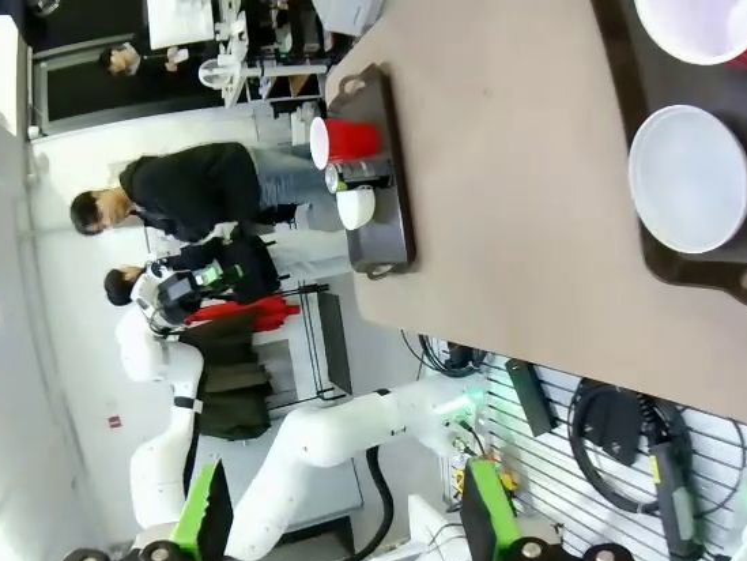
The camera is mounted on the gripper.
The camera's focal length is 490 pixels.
As far as I can tell, the red cup near (339, 142) is 32.5 in from the camera.
Based on the photo, the length of the red cup near (339, 142) is estimated at 5.1 in.
